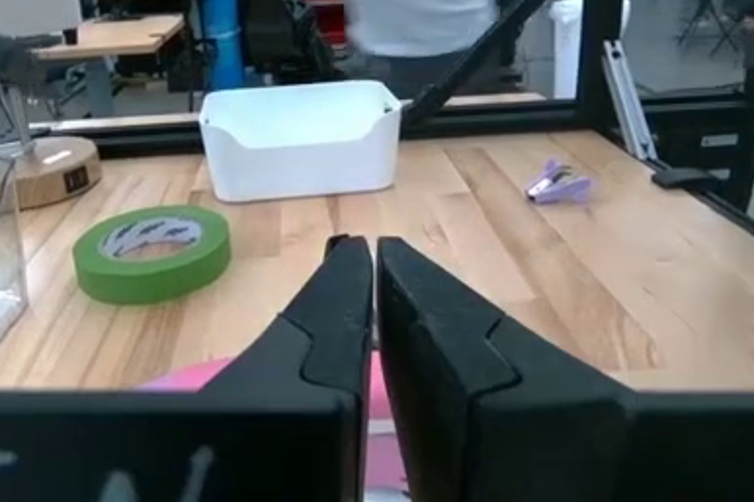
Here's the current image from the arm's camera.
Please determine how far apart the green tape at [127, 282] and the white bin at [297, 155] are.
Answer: Approximately 21.1 cm.
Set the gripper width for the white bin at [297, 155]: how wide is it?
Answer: Probably around 18.2 cm.
